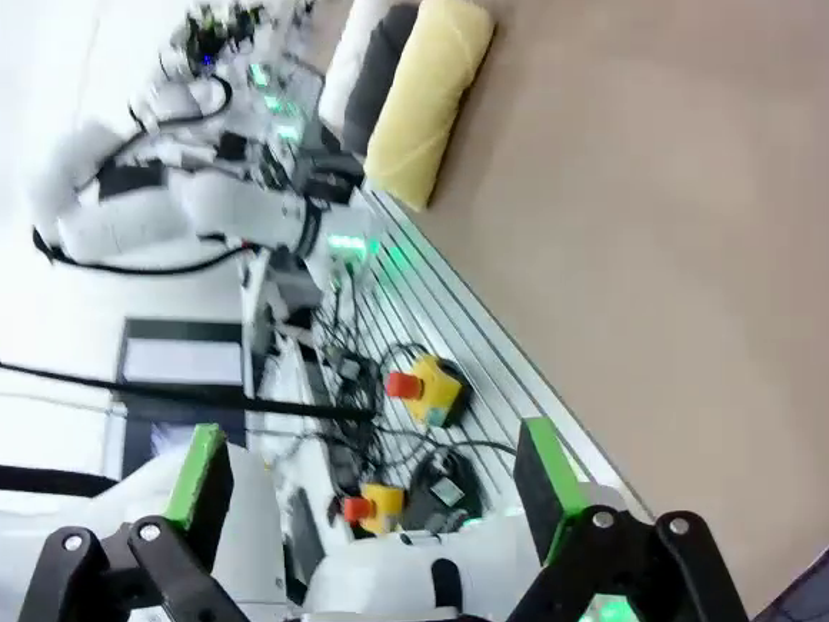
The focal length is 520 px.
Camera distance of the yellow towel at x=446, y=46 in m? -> about 0.468 metres
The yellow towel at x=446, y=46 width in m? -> about 0.071 metres
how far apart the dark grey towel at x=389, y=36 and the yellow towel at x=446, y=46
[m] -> about 0.154 metres
